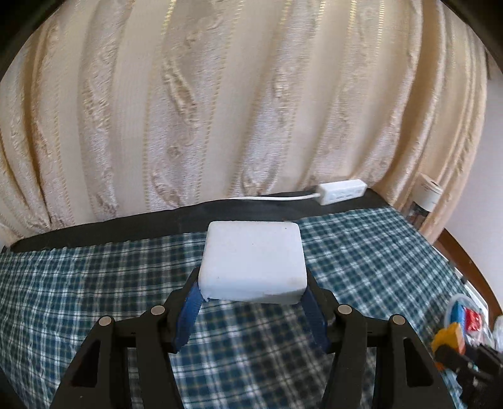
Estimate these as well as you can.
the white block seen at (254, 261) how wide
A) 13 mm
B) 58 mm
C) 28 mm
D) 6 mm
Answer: B
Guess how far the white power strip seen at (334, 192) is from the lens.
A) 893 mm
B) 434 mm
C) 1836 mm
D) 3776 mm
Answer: B
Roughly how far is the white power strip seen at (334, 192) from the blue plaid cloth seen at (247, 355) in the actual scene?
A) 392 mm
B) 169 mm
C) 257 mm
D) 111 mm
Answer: A
